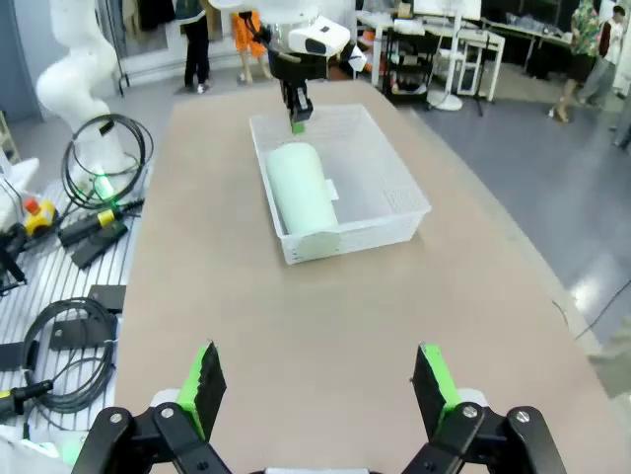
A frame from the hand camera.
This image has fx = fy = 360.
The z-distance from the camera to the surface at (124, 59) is 11 ft.
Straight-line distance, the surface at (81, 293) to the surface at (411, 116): 9 ft.
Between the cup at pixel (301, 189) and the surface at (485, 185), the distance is 7 ft.
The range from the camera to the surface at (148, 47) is 11 ft.
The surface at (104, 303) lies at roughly 2 ft from the camera.
